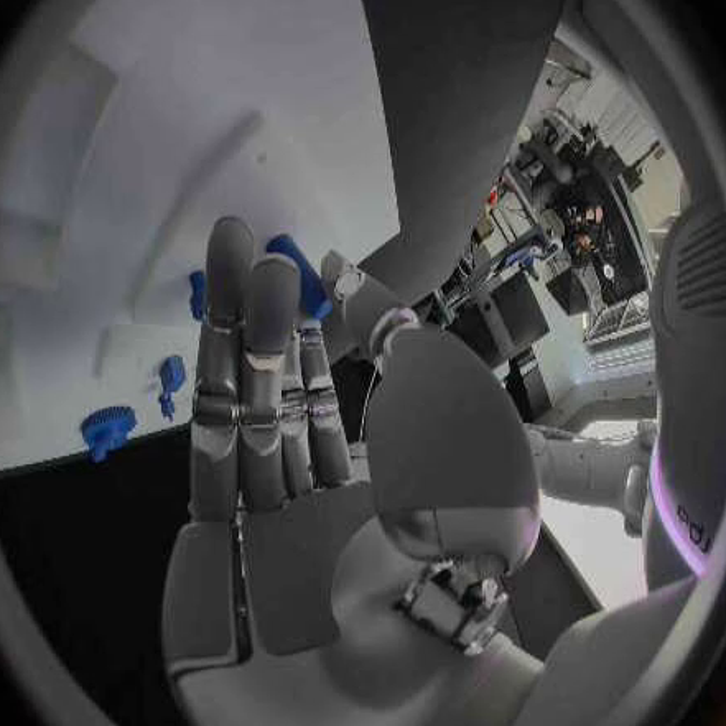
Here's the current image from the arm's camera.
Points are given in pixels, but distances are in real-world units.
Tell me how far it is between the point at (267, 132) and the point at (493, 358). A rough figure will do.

~1248 millimeters

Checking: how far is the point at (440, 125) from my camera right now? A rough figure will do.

Estimated at 109 millimeters.

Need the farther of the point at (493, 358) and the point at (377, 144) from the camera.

The point at (493, 358) sits farther back.

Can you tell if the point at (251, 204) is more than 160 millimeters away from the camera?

no

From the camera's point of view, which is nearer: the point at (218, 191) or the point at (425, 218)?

Pretty sure it's the point at (218, 191).

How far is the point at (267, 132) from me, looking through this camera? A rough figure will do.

Roughly 64 millimeters.

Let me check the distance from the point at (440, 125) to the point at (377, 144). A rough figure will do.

Approximately 52 millimeters.

